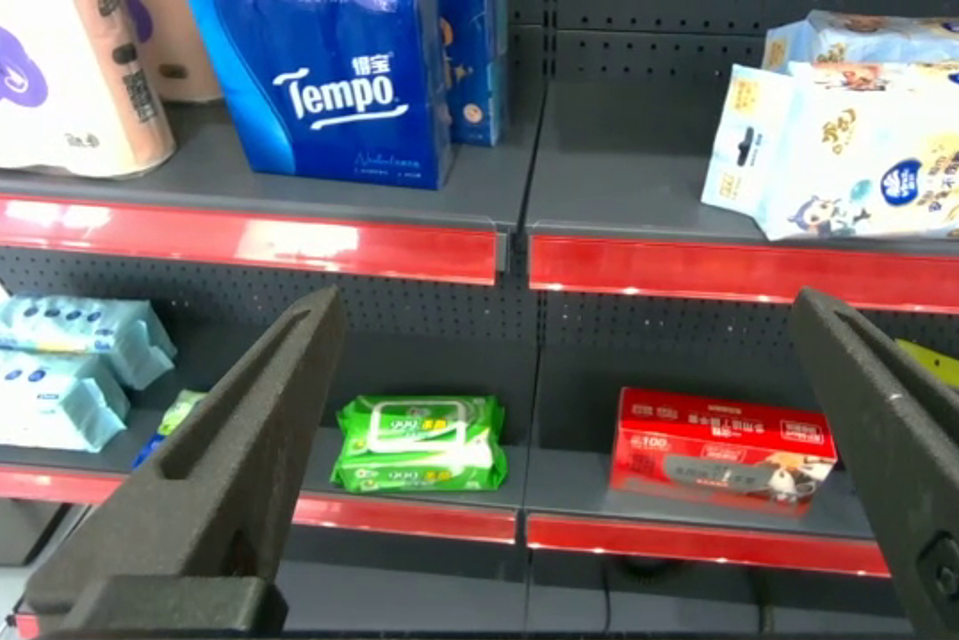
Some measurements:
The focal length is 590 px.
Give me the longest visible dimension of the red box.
around 23 centimetres
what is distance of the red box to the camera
Close to 64 centimetres.
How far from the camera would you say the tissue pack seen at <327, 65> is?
It's about 40 centimetres away.
